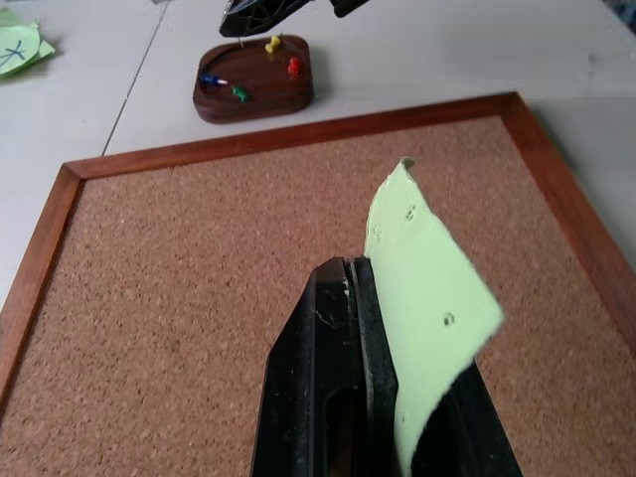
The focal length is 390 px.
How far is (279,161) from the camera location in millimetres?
243

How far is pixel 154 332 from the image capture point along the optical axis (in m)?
0.184

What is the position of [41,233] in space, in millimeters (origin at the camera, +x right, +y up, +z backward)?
(-164, 4, -230)

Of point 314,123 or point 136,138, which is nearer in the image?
point 314,123

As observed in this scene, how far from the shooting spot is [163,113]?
30.9 cm

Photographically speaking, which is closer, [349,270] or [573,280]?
[349,270]

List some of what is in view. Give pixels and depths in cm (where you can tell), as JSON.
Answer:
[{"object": "pushpins", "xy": [242, 93], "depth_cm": 28.9}, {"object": "green note", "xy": [426, 308]}]

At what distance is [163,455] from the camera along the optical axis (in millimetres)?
152

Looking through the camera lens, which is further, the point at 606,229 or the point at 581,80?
the point at 581,80

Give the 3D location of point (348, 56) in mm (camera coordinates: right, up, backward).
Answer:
(24, 146, -309)

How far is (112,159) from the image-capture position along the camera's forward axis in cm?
26.1

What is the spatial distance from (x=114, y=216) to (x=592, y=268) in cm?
25.2

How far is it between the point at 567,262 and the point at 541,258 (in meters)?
0.011

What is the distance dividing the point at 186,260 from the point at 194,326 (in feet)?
0.129

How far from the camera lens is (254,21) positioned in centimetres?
20.9

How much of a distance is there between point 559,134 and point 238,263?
195 mm

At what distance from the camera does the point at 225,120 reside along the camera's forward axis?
0.289 metres

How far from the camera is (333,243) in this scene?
20.1cm
